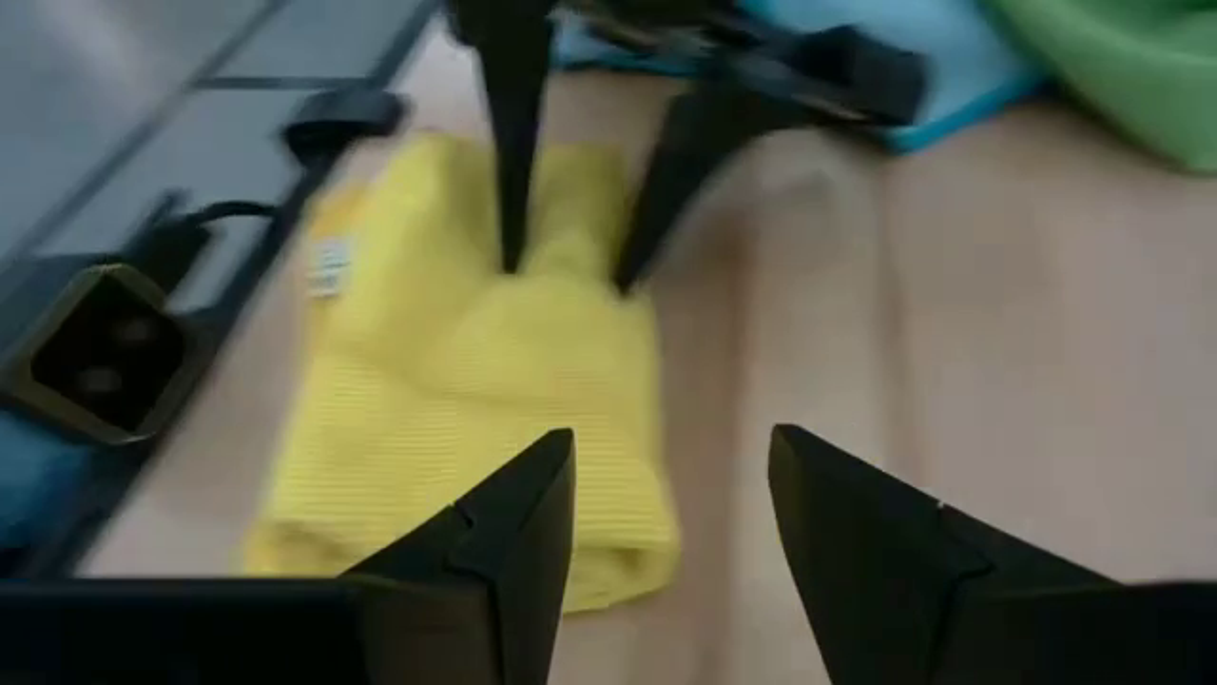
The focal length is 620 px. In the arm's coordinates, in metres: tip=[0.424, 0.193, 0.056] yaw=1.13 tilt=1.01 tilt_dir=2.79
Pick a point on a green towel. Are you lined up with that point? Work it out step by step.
Green towel: at (1130, 48)
Going straight down, the gripper lands at: (689, 563)
Offset right in the image ≈ 0.168 m
Offset up in the image ≈ 0.160 m
Image right, in the arm's axes = (cos(yaw), sin(yaw)) = (cos(1.13), sin(1.13)) = (0.427, 0.904)
Image up, in the arm's axes = (-sin(yaw), cos(yaw)) = (-0.904, 0.427)
Move = offset right × image right + offset up × image up = 0.168 × (0.427, 0.904) + 0.160 × (-0.904, 0.427) = (-0.073, 0.220) m
Goal = tip + move = (0.424, 0.193) + (-0.073, 0.220) = (0.351, 0.413) m
Length of the move = √((-0.073)² + 0.220²) = 0.232 m
Lined up (within 0.02 m)? 0.232 ≥ 0.02, so no
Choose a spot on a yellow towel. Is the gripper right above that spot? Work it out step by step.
Yellow towel: at (470, 358)
Going straight down, the gripper lands at: (689, 563)
Offset right in the image ≈ -0.059 m
Offset up in the image ≈ 0.056 m
Image right, in the arm's axes = (cos(yaw), sin(yaw)) = (cos(1.13), sin(1.13)) = (0.427, 0.904)
Image up, in the arm's axes = (-sin(yaw), cos(yaw)) = (-0.904, 0.427)
Move = offset right × image right + offset up × image up = -0.059 × (0.427, 0.904) + 0.056 × (-0.904, 0.427) = (-0.076, -0.029) m
Goal = tip + move = (0.424, 0.193) + (-0.076, -0.029) = (0.348, 0.164) m
Length of the move = √((-0.076)² + (-0.029)²) = 0.081 m
Lined up (within 0.02 m)? 0.081 ≥ 0.02, so no
